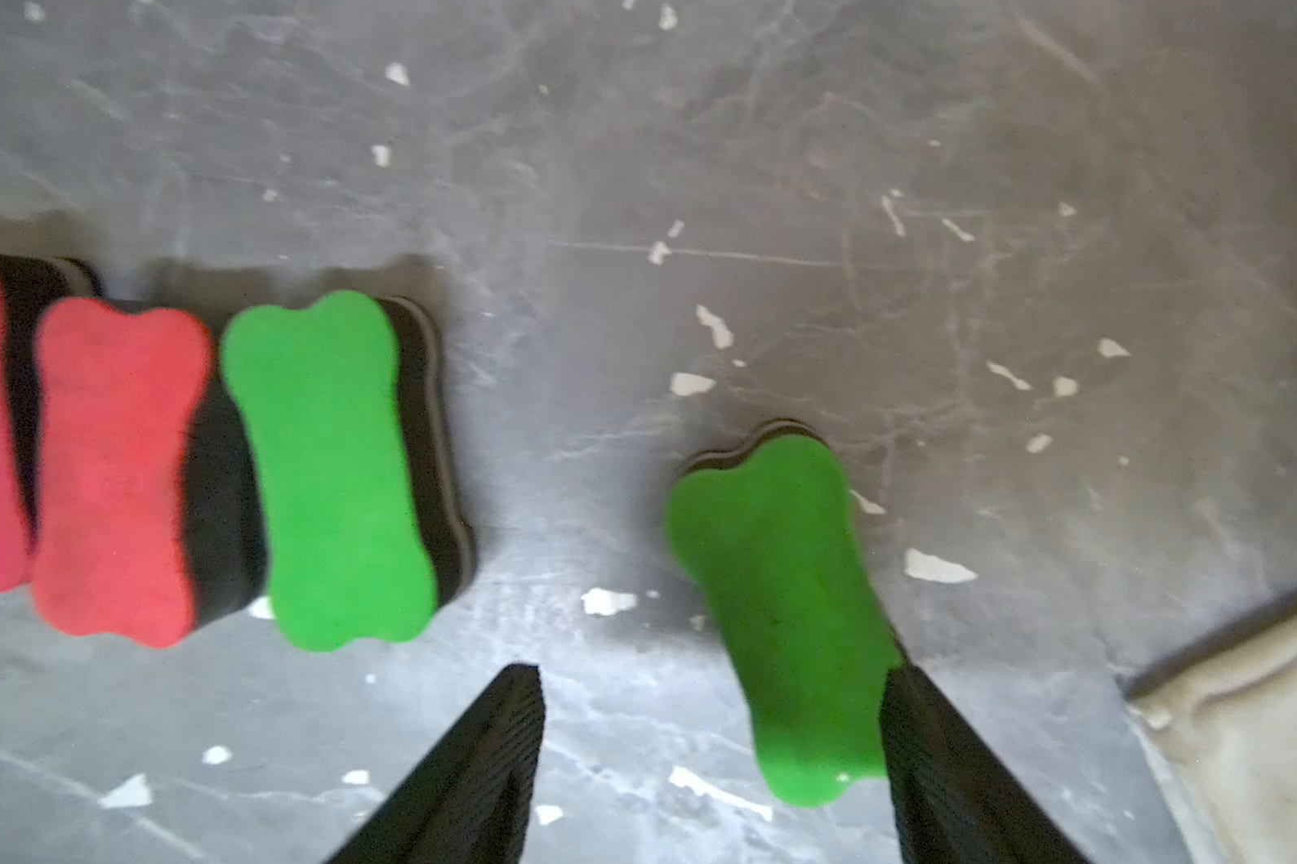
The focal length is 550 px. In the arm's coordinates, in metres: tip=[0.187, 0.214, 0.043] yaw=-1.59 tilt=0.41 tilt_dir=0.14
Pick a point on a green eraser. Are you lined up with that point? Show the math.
Green eraser: pixel (759, 518)
Going straight down, the gripper lands at: (710, 638)
Offset right in the picture: about 0.011 m
Offset up in the picture: about 0.024 m
Picture right, in the arm's axes = (cos(yaw), sin(yaw)) = (cos(-1.59), sin(-1.59)) = (-0.019, -1.000)
Picture up, in the arm's axes = (-sin(yaw), cos(yaw)) = (1.000, -0.019)
Move = offset right * picture right + offset up * picture up = 0.011 * (-0.019, -1.000) + 0.024 * (1.000, -0.019) = (0.024, -0.011) m
Goal = tip + move = (0.187, 0.214) + (0.024, -0.011) = (0.211, 0.203) m
Distance to move = sqrt(0.024^2 + (-0.011)^2) = 0.026 m
Lined up (within 0.02 m)? 0.026 >= 0.02, so no
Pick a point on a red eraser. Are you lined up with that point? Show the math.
Red eraser: pixel (122, 366)
Going straight down, the gripper lands at: (710, 638)
Offset right in the picture: about -0.127 m
Offset up in the picture: about 0.052 m
Picture right, in the arm's axes = (cos(yaw), sin(yaw)) = (cos(-1.59), sin(-1.59)) = (-0.019, -1.000)
Picture up, in the arm's axes = (-sin(yaw), cos(yaw)) = (1.000, -0.019)
Move = offset right * picture right + offset up * picture up = -0.127 * (-0.019, -1.000) + 0.052 * (1.000, -0.019) = (0.054, 0.126) m
Goal = tip + move = (0.187, 0.214) + (0.054, 0.126) = (0.241, 0.340) m
Distance to move = sqrt(0.054^2 + 0.126^2) = 0.137 m
Lined up (within 0.02 m)? 0.137 >= 0.02, so no
